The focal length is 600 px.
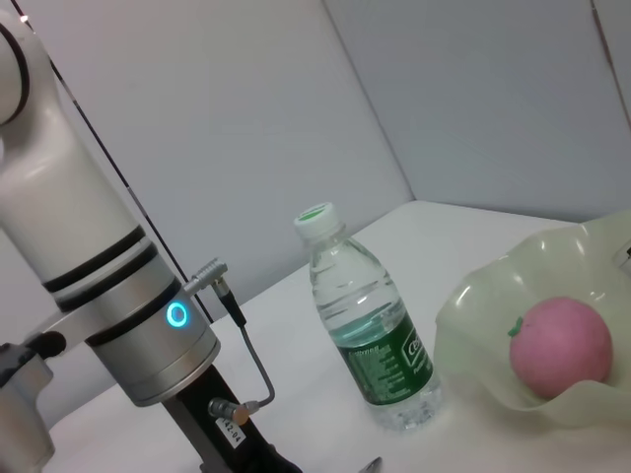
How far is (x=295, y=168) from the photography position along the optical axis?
2.828ft

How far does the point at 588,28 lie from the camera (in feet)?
1.640

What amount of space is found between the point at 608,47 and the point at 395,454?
36.7 centimetres

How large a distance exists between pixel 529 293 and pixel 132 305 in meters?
0.321

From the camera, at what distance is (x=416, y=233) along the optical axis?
793mm

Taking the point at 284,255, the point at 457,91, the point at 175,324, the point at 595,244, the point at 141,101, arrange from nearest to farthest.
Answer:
the point at 175,324, the point at 595,244, the point at 457,91, the point at 141,101, the point at 284,255

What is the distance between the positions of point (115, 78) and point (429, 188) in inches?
17.64

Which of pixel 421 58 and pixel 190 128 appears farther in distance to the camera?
pixel 190 128

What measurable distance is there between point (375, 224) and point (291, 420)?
424 mm

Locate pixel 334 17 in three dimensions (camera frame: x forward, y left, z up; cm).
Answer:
(82.5, -1.7, 30.4)

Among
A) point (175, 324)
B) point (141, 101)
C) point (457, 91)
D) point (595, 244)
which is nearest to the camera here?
point (175, 324)

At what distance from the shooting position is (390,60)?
0.766 m

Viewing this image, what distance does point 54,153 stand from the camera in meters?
0.321

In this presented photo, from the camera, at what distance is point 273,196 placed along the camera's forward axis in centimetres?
86.0

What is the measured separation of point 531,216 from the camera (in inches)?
27.35

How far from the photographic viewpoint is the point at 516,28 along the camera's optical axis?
1.852ft

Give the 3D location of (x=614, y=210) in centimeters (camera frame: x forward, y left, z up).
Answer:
(58.6, -28.4, 2.7)

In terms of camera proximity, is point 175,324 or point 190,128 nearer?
point 175,324

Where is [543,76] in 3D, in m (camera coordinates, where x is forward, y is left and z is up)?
(0.569, -0.209, 0.153)

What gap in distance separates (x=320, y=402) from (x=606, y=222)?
0.933 ft

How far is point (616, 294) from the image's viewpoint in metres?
0.468

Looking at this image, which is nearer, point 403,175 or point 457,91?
point 457,91

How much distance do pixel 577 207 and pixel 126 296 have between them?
48.0cm
